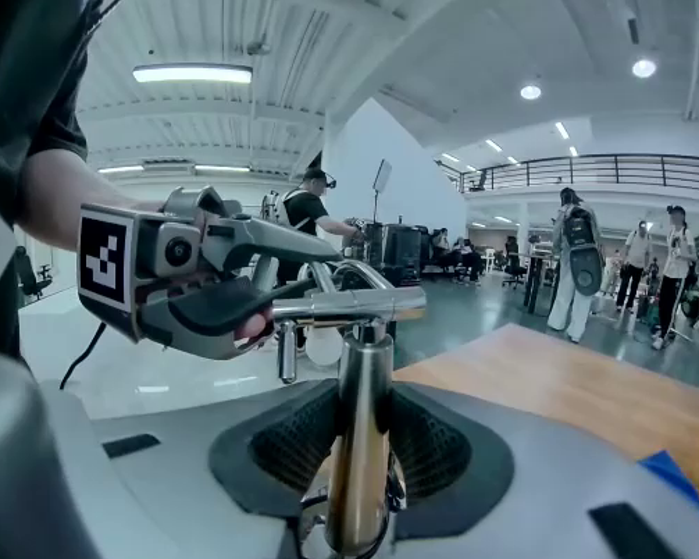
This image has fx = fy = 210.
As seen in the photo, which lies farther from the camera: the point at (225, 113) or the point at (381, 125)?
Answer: The point at (381, 125)
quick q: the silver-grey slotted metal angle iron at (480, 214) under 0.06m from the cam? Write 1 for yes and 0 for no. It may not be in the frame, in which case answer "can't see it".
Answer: can't see it
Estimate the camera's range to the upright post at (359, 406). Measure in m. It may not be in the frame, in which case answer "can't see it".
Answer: About 0.09m
